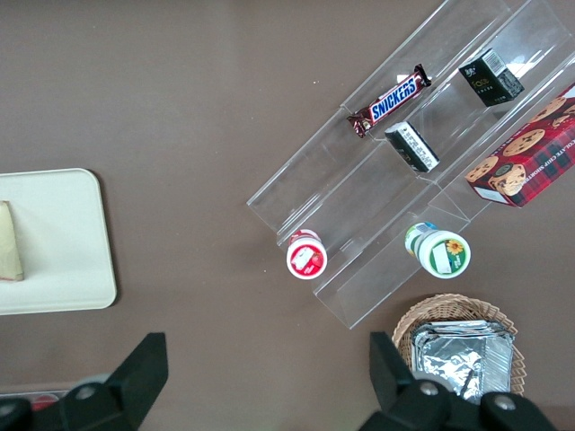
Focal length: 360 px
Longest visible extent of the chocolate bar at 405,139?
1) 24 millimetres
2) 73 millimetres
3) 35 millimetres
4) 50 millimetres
2) 73 millimetres
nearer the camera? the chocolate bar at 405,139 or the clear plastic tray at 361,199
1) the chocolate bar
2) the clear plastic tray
1) the chocolate bar
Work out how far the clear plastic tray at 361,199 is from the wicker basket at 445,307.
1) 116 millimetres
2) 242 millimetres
2) 242 millimetres
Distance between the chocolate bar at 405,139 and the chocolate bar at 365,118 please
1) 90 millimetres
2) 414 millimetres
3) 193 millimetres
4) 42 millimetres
1) 90 millimetres
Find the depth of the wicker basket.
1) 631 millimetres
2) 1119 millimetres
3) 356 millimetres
1) 631 millimetres
